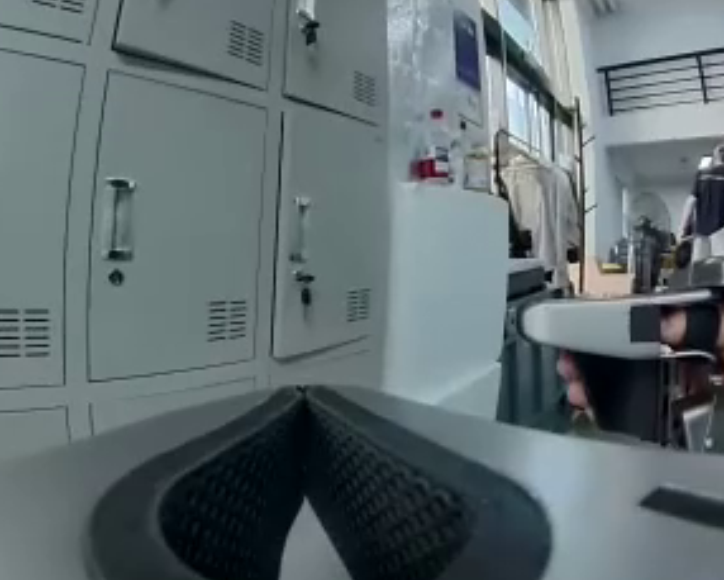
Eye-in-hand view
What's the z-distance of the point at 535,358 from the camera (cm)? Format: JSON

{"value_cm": 161}

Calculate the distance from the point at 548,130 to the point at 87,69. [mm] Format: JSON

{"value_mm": 4611}

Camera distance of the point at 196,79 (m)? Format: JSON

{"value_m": 0.46}

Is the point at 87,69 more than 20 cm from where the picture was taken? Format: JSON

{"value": true}

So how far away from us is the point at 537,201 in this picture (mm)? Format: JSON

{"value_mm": 2463}

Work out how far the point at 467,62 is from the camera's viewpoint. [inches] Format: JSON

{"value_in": 75}

